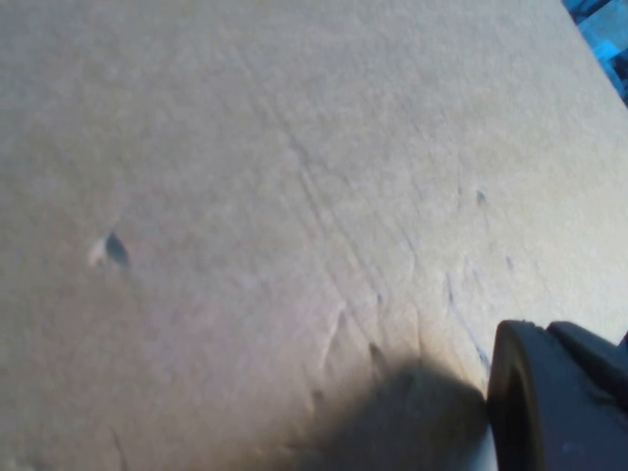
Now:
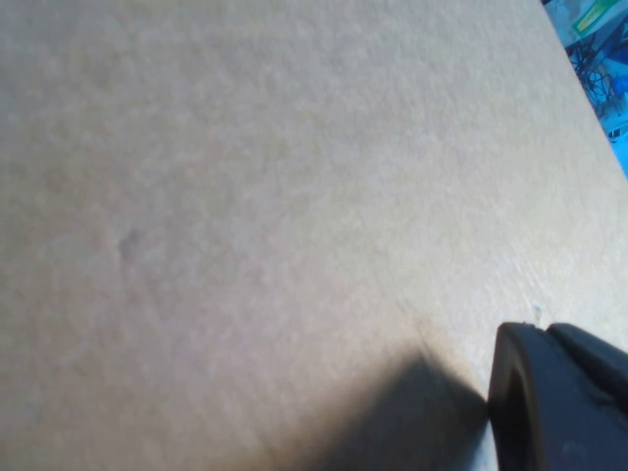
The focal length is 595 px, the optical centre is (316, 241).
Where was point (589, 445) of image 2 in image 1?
on the gripper
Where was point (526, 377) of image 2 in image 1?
on the gripper
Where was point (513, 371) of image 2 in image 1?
on the gripper
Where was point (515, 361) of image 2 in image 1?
on the gripper
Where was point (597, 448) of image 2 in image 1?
on the gripper
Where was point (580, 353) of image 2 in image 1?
on the gripper
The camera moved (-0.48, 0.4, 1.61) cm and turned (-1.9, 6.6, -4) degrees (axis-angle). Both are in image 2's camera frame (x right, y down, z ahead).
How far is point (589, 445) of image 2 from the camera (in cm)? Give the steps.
Match in image 1: it moves with the camera, so can't triangulate
Estimated depth ~ 7.8 cm
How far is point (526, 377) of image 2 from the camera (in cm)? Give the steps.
Match in image 1: it moves with the camera, so can't triangulate
Estimated depth ~ 9.5 cm
